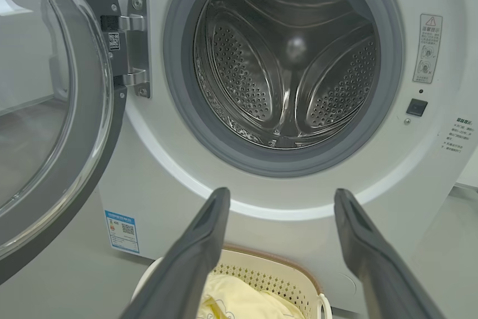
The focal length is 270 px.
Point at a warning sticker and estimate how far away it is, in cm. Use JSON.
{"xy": [430, 21], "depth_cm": 31.9}
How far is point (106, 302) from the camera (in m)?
0.518
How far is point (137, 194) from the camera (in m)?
0.498
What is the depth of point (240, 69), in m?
0.422
